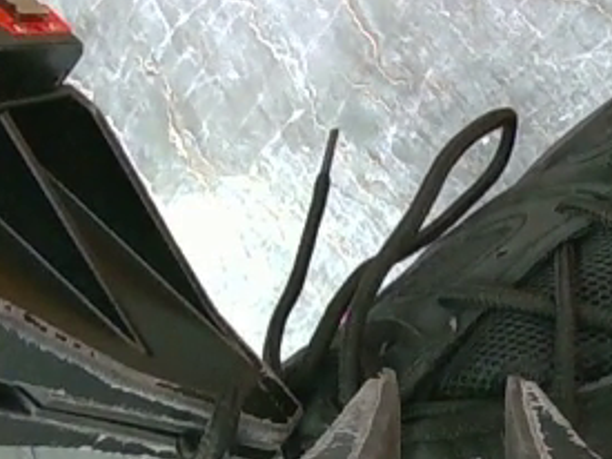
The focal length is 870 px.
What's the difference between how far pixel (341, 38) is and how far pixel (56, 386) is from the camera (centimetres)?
17.4
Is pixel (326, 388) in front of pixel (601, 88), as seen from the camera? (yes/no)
yes
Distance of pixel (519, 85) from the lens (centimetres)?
27.5
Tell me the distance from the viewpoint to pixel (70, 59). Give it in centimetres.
17.8
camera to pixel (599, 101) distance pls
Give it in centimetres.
25.7
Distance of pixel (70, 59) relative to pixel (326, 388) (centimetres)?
8.2
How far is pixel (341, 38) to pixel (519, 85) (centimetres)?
7.7
